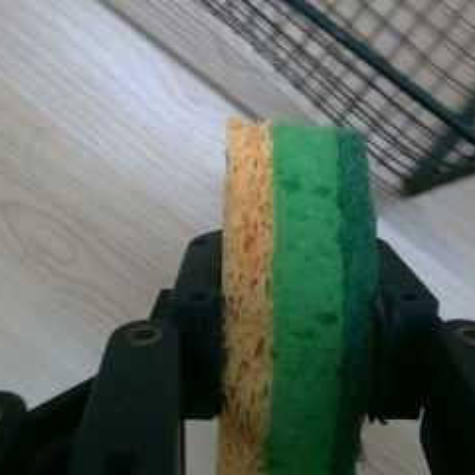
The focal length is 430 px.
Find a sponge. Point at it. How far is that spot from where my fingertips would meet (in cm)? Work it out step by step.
Where the fingertips would meet: pixel (282, 262), depth ≈ 11.2 cm
Sponge: pixel (299, 244), depth ≈ 7.6 cm
Ahead = object depth − fingertip depth = 7.6 − 11.2 = -3.6 cm
Right of the fingertips ≈ 0.0 cm
Down from the fingertips ≈ -0.5 cm
Total distance = √(ahead² + right² + down²) = √((-3.6)² + 0.0² + (-0.5)²) = 3.6 cm
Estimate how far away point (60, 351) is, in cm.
20.2
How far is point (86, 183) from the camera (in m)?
0.205
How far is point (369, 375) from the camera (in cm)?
7.7
